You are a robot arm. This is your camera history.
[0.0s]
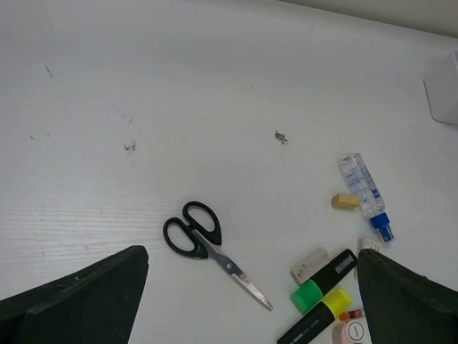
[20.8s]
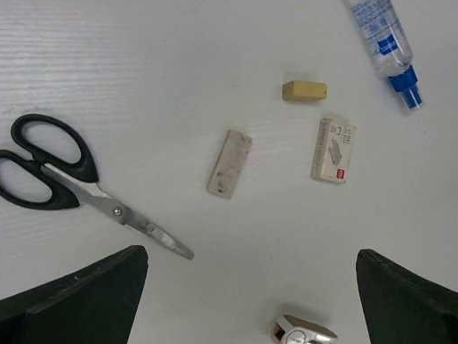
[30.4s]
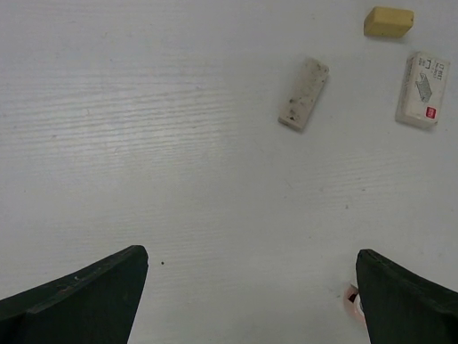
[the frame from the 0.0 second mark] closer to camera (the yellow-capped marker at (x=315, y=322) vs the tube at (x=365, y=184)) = The yellow-capped marker
